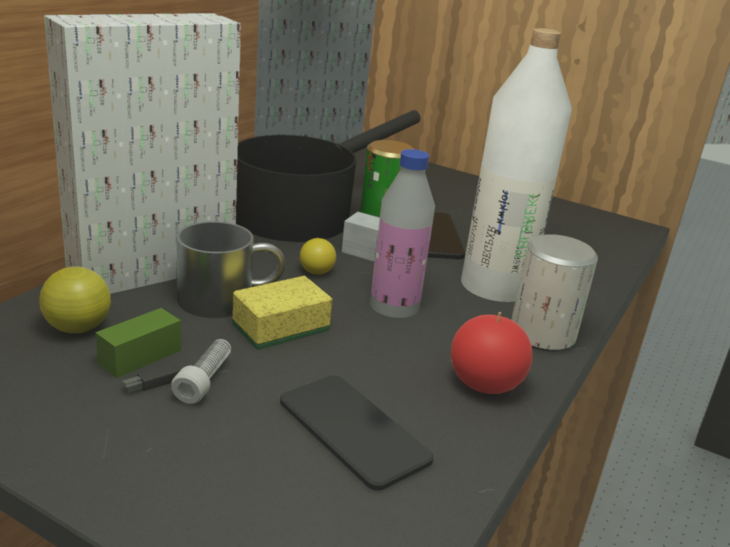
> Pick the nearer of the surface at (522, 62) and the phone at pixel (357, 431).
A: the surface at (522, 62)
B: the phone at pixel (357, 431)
B
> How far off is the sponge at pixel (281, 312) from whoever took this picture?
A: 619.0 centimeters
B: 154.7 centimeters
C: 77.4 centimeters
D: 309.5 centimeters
C
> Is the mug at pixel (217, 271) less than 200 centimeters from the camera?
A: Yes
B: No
A
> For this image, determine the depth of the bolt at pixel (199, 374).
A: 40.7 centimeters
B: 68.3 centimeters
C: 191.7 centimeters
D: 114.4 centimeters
B
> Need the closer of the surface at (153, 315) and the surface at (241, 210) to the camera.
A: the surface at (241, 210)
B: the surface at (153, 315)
B
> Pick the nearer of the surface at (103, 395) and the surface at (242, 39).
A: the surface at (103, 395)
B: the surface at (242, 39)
A
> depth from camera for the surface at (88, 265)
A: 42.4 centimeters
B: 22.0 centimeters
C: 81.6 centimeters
C
